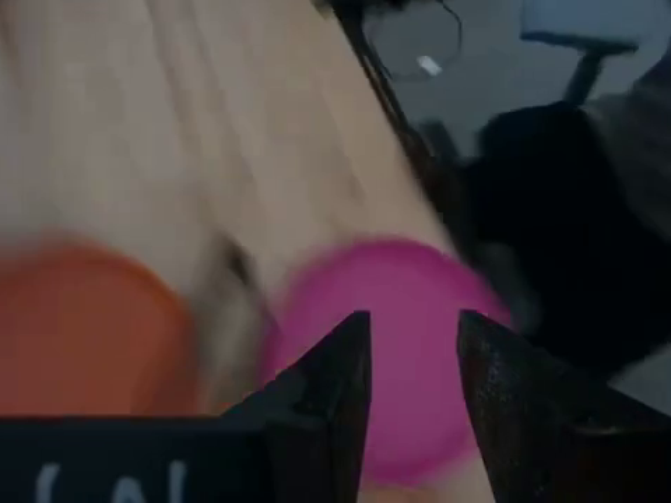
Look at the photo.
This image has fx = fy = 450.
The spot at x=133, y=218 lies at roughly 431 mm from the camera.
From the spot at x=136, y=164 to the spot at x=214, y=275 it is 144 mm.
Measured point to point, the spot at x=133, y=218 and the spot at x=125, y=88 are 159 mm apart.
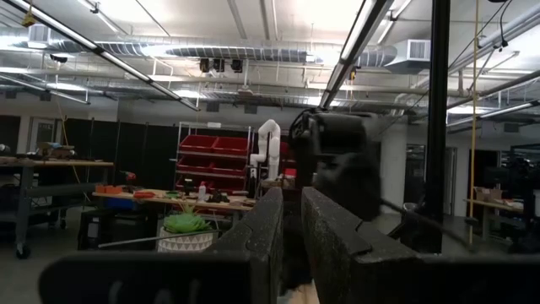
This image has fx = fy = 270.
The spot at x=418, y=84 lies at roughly 4161 mm from the camera.
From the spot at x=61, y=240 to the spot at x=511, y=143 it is 6742 mm.
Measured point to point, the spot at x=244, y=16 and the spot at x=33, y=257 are 3322 mm apart.
